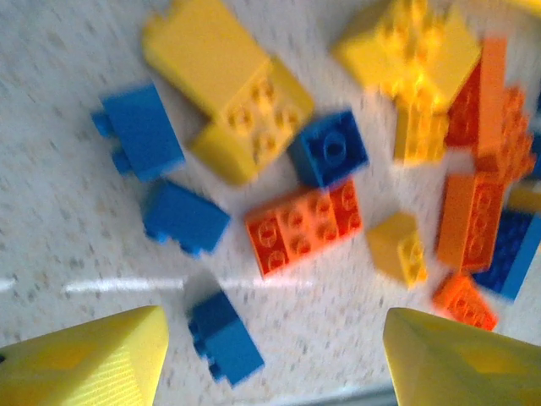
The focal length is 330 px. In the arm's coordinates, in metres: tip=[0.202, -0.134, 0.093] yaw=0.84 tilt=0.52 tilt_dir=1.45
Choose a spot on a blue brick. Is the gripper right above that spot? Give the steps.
Blue brick: at (177, 215)
Spot straight below the gripper: (206, 241)
Error right in the picture ~ -0.018 m
Error up in the picture ~ 0.022 m
Picture right, in the arm's axes = (cos(yaw), sin(yaw)) = (cos(0.84), sin(0.84)) = (0.667, 0.745)
Picture up, in the arm's axes = (-sin(yaw), cos(yaw)) = (-0.745, 0.667)
Move = error right * picture right + error up * picture up = -0.018 * (0.667, 0.745) + 0.022 * (-0.745, 0.667) = (-0.028, 0.001) m
Goal = tip + move = (0.202, -0.134) + (-0.028, 0.001) = (0.174, -0.133) m
Length of the move = sqrt((-0.028)**2 + 0.001**2) = 0.028 m
Lined up (within 0.02 m)? 0.028 >= 0.02, so no
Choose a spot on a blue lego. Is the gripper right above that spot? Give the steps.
Blue lego: at (133, 116)
Spot straight below the gripper: (206, 241)
Error right in the picture ~ -0.031 m
Error up in the picture ~ 0.060 m
Picture right, in the arm's axes = (cos(yaw), sin(yaw)) = (cos(0.84), sin(0.84)) = (0.667, 0.745)
Picture up, in the arm's axes = (-sin(yaw), cos(yaw)) = (-0.745, 0.667)
Move = error right * picture right + error up * picture up = -0.031 * (0.667, 0.745) + 0.060 * (-0.745, 0.667) = (-0.065, 0.017) m
Goal = tip + move = (0.202, -0.134) + (-0.065, 0.017) = (0.137, -0.117) m
Length of the move = sqrt((-0.065)**2 + 0.017**2) = 0.067 m
Lined up (within 0.02 m)? 0.067 >= 0.02, so no
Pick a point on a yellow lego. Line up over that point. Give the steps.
Yellow lego: at (395, 244)
Spot straight below the gripper: (206, 241)
Error right in the picture ~ 0.100 m
Error up in the picture ~ -0.007 m
Picture right, in the arm's axes = (cos(yaw), sin(yaw)) = (cos(0.84), sin(0.84)) = (0.667, 0.745)
Picture up, in the arm's axes = (-sin(yaw), cos(yaw)) = (-0.745, 0.667)
Move = error right * picture right + error up * picture up = 0.100 * (0.667, 0.745) + (-0.007) * (-0.745, 0.667) = (0.072, 0.070) m
Goal = tip + move = (0.202, -0.134) + (0.072, 0.070) = (0.274, -0.064) m
Length of the move = sqrt(0.072**2 + 0.070**2) = 0.100 m
Lined up before moving (within 0.02 m)? 0.100 >= 0.02, so no
